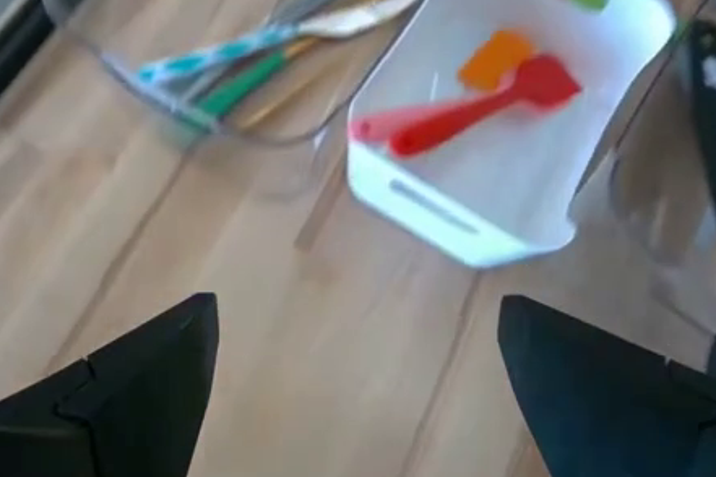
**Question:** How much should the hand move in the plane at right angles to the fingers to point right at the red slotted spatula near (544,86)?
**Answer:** right: 15.0 cm and up: 2.1 cm

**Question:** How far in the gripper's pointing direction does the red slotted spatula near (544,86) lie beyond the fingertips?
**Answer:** approx. 28.0 cm

